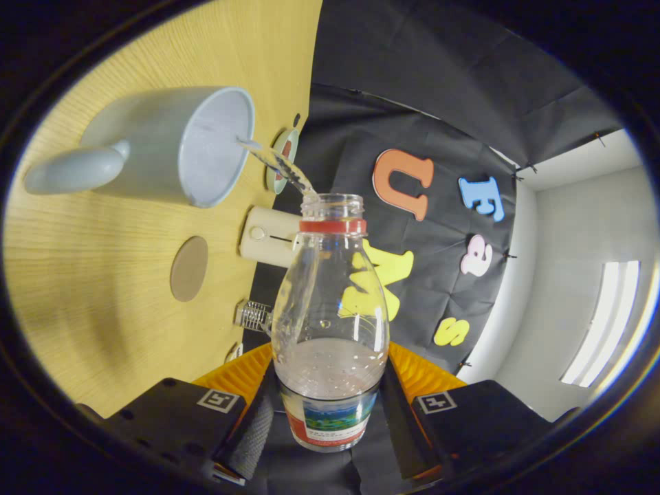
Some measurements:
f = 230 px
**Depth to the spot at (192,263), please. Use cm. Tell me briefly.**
Depth: 28.1cm.

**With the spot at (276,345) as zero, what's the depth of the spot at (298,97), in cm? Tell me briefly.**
Something like 40.3cm.

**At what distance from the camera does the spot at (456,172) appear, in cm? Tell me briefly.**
Approximately 97.7cm.

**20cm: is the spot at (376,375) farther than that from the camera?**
Nope

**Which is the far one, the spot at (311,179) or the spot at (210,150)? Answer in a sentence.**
The spot at (311,179) is further away.

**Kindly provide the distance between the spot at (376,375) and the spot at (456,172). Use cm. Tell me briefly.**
Roughly 120.4cm in a straight line.

